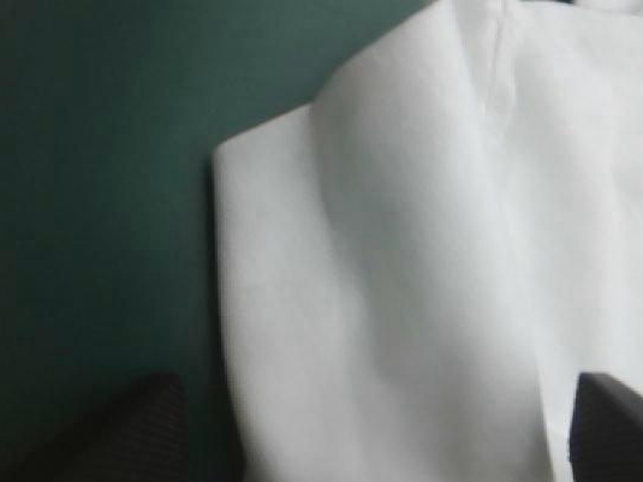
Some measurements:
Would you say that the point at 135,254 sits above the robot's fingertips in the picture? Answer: yes
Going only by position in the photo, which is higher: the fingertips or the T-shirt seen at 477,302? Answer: the T-shirt seen at 477,302
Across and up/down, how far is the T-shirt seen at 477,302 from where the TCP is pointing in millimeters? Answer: 18 right / 23 up
